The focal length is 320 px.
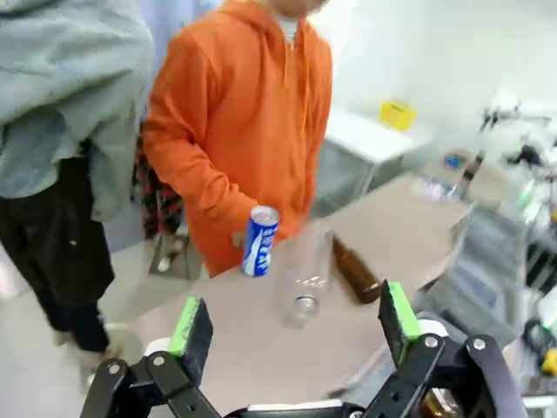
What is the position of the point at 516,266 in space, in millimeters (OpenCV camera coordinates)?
(673, 150, 707)

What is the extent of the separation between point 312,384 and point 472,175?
6.913 ft

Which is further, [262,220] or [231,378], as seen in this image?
[262,220]

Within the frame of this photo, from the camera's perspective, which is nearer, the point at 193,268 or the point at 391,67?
the point at 193,268

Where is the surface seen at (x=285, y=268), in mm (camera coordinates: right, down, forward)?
(14, 111, 634)

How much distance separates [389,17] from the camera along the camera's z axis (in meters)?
2.392

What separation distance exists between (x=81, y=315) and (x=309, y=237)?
72.9cm

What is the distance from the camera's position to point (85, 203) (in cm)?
65.2

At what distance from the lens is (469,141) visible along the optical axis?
310.8 cm

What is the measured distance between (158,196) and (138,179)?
0.488 ft

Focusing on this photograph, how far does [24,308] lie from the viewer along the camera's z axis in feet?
3.731

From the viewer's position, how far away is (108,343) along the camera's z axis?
954 mm

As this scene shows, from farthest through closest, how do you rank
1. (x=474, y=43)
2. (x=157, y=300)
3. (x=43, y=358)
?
(x=474, y=43)
(x=157, y=300)
(x=43, y=358)

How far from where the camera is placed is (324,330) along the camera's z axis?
520mm

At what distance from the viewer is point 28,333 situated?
104.5 cm

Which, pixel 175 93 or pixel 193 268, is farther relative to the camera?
pixel 193 268

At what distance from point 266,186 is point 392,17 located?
2.727 m

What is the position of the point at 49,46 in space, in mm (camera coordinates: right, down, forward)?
(-332, -242, 321)

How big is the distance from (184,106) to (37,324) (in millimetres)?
1322

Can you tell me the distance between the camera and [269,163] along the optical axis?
65.9 cm

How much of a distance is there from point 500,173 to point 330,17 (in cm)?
209.9

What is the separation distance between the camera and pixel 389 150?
153.9 cm

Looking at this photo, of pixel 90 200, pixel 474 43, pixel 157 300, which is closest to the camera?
pixel 90 200
